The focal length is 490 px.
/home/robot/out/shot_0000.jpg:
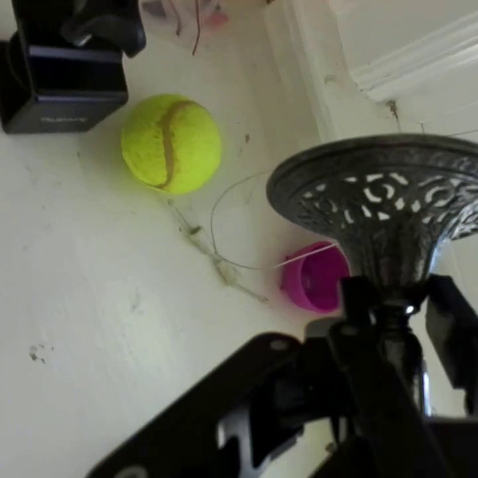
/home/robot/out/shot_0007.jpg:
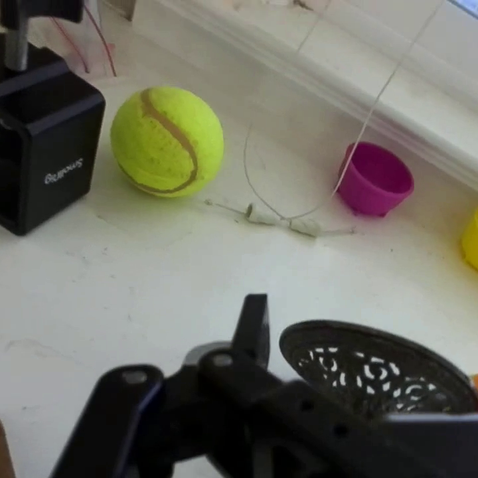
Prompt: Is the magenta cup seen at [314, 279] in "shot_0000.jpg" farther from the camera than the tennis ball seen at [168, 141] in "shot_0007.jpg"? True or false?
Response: True

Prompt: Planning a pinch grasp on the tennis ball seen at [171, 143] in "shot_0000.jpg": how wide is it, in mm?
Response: 65 millimetres

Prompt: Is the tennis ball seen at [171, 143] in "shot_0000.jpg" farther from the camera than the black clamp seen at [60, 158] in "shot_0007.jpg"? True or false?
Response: True

